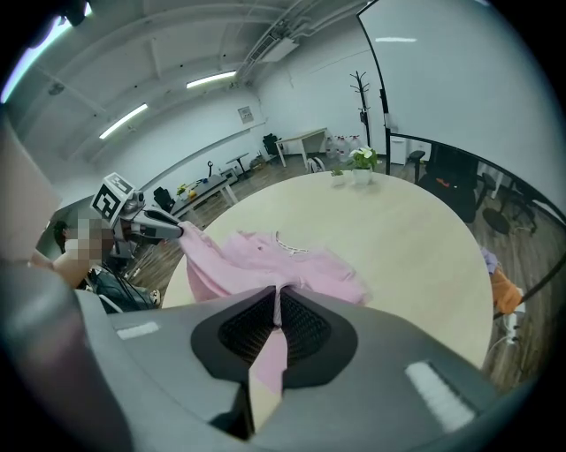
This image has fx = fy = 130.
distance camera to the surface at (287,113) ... 3.4 metres
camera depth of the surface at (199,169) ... 3.8 metres
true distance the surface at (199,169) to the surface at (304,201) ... 4.5 metres
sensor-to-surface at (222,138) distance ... 3.8 metres
